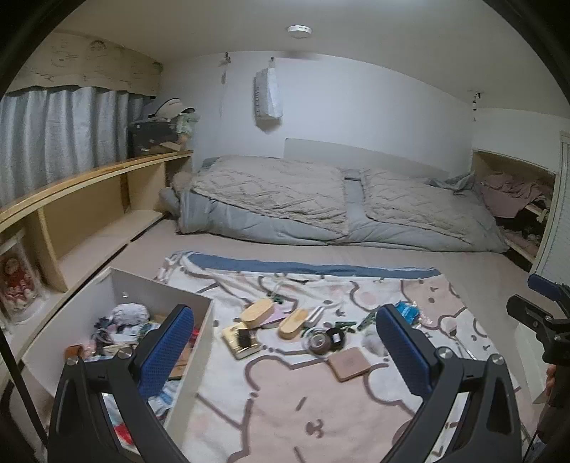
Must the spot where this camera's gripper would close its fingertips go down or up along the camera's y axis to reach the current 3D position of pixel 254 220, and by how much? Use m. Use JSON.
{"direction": "up", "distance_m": 0.130}

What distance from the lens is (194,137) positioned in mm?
1131

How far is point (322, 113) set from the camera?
41.92 inches

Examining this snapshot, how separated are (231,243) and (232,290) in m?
0.306

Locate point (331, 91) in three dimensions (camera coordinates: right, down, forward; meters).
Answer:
(0.275, -0.870, 1.002)

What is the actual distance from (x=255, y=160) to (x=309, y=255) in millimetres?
591

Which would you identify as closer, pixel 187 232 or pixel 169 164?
pixel 187 232

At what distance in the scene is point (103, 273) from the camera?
1.117 feet

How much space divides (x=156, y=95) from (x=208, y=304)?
54.12 inches

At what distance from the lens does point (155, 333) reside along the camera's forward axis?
0.077 metres

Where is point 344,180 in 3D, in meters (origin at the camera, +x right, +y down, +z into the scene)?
(0.323, -0.341, 1.094)

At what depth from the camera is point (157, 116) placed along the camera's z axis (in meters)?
0.887

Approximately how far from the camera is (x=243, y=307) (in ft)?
1.684

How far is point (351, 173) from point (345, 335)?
95.9 cm

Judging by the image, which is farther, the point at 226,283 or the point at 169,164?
the point at 169,164

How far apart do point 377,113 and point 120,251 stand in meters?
1.463

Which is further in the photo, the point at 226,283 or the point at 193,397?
the point at 226,283

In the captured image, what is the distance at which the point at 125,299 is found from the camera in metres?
0.395

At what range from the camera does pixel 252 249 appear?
2.665 feet

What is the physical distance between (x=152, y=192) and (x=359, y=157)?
3.768 ft

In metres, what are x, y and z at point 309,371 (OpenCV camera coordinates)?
(0.050, 0.239, 0.364)

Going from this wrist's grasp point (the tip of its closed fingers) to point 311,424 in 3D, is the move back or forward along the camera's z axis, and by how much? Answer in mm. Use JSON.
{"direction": "forward", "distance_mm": 127}

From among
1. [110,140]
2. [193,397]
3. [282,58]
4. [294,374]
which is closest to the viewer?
[193,397]

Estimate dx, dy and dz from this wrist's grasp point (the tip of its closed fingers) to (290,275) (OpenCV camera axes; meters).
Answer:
(0.022, 0.051, 0.480)

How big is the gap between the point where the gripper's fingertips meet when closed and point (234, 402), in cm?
28.9

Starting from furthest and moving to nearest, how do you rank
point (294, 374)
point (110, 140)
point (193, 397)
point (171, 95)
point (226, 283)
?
point (171, 95) > point (110, 140) > point (226, 283) > point (294, 374) > point (193, 397)

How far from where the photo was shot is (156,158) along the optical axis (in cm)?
79.5
